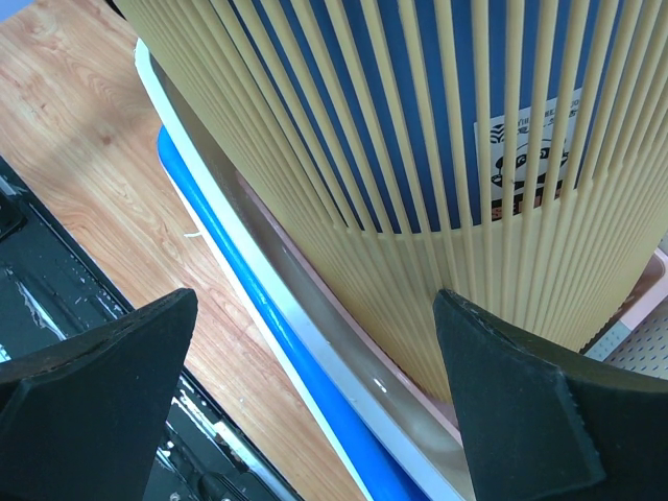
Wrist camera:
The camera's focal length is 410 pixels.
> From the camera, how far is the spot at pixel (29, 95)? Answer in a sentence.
Looking through the camera, the spot at pixel (29, 95) is about 60.1 centimetres away.
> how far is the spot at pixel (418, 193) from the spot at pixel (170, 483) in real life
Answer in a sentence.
The segment joining the spot at pixel (170, 483) and the spot at pixel (418, 193) has a length of 40.3 centimetres.
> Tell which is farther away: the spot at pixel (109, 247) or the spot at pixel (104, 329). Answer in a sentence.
For the spot at pixel (109, 247) versus the spot at pixel (104, 329), the deeper object is the spot at pixel (109, 247).
